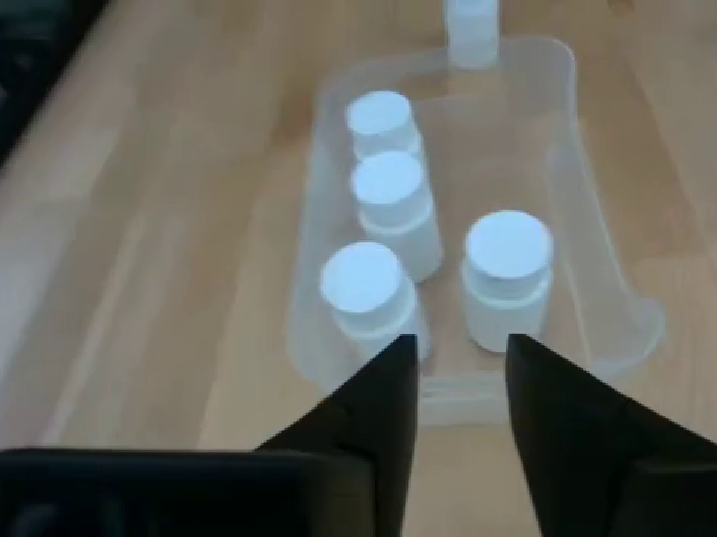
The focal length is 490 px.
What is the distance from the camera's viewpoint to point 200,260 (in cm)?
33.5

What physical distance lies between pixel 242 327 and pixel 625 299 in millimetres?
223

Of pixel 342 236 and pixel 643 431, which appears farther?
pixel 342 236

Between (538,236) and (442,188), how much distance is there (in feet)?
0.45

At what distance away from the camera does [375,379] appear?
0.08 m

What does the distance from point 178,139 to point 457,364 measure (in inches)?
11.86

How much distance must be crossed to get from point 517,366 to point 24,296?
363mm

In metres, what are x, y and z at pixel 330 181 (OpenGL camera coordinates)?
(-0.019, 0.064, -0.356)

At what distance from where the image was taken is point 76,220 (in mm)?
380

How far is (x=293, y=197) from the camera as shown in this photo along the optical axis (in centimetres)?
35.2

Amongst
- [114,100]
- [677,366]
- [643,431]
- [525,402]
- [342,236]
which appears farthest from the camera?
[114,100]

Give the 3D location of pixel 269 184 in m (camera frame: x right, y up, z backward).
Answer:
(-0.064, 0.062, -0.364)

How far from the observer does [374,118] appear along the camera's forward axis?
270 mm

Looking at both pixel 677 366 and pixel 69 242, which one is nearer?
pixel 677 366

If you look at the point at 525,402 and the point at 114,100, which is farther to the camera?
the point at 114,100

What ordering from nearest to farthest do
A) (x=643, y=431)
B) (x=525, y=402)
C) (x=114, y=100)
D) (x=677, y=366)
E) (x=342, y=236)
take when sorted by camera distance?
(x=643, y=431) < (x=525, y=402) < (x=677, y=366) < (x=342, y=236) < (x=114, y=100)

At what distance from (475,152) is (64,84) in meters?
0.41

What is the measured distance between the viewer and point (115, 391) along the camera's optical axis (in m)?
0.29

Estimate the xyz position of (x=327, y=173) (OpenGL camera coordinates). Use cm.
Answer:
(-2.1, 7.0, -36.1)

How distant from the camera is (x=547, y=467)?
0.07 metres

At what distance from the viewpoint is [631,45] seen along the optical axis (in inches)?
14.78

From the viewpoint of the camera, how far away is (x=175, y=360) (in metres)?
0.29

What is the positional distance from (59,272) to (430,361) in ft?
0.88
